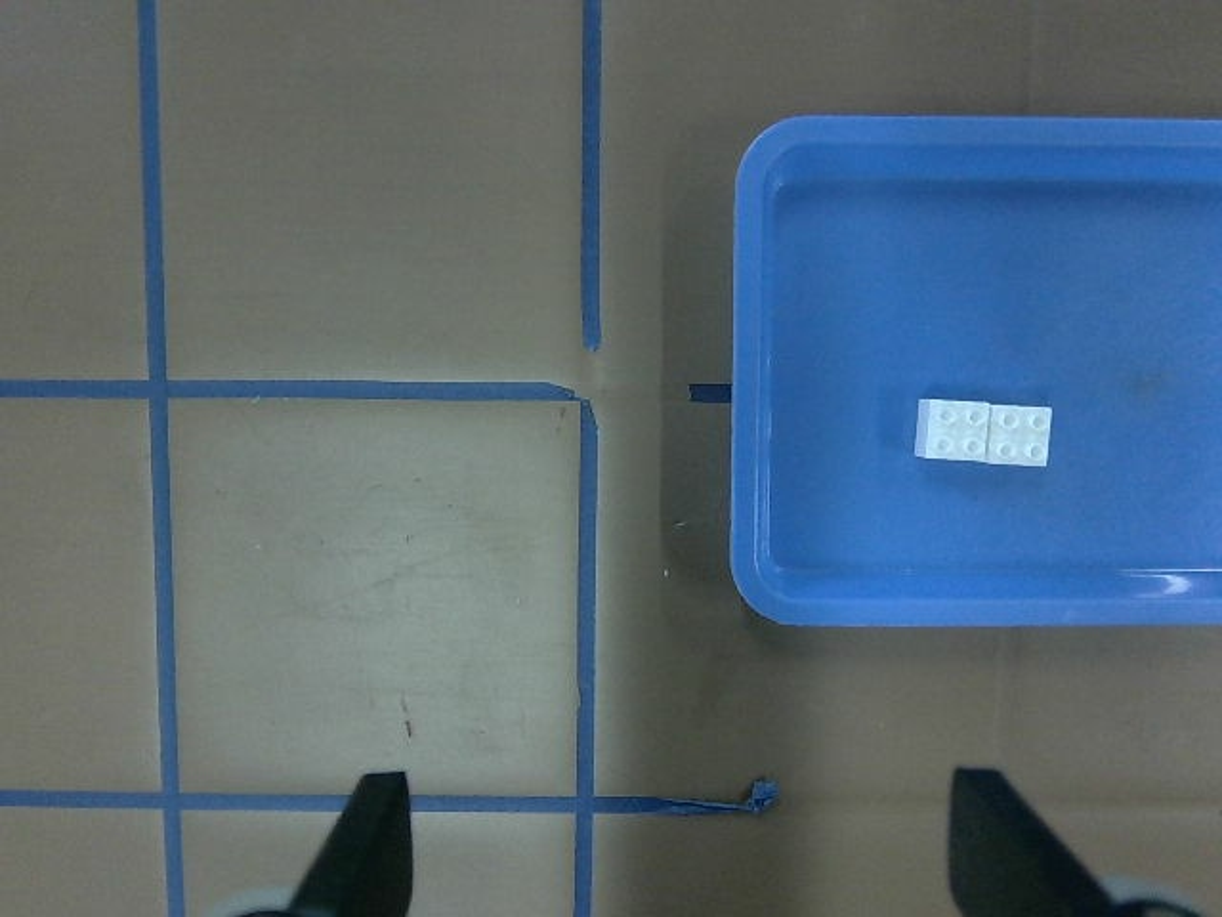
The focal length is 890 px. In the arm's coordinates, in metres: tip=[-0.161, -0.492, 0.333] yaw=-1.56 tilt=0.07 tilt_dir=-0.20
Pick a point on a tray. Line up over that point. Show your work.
Tray: pixel (969, 258)
Going straight down, the gripper lands at: (634, 535)
Error right in the picture: about 0.187 m
Error up in the picture: about 0.152 m
Picture right, in the arm's axes = (cos(yaw), sin(yaw)) = (cos(-1.56), sin(-1.56)) = (0.011, -1.000)
Picture up, in the arm's axes = (-sin(yaw), cos(yaw)) = (1.000, 0.011)
Move = error right * picture right + error up * picture up = 0.187 * (0.011, -1.000) + 0.152 * (1.000, 0.011) = (0.154, -0.185) m
New position = tip + move = (-0.161, -0.492) + (0.154, -0.185) = (-0.007, -0.677) m
Distance to move = sqrt(0.154^2 + (-0.185)^2) = 0.241 m
Lined up before moving (within 0.02 m)? 0.241 >= 0.02, so no
